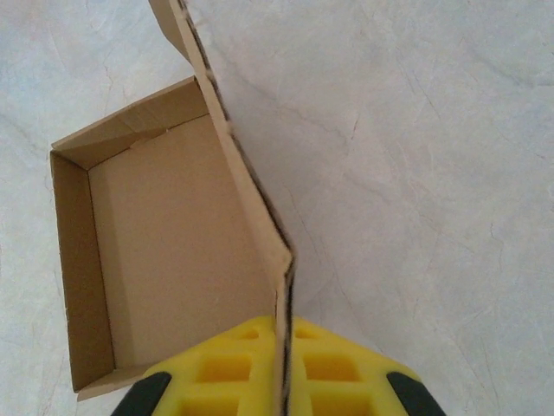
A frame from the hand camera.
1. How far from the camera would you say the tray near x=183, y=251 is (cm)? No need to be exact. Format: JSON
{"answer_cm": 27}
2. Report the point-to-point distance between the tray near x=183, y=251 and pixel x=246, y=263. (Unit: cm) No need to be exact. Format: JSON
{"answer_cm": 5}
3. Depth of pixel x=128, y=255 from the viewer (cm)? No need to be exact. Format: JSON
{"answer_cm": 28}
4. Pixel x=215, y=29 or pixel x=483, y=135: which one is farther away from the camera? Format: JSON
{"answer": "pixel x=215, y=29"}
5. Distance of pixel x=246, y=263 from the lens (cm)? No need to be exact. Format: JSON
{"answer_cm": 26}
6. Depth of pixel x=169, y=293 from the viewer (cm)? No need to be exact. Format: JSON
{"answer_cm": 27}
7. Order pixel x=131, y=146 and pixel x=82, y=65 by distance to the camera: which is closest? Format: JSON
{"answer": "pixel x=131, y=146"}
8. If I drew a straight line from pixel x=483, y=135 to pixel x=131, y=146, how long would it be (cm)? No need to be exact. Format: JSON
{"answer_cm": 29}
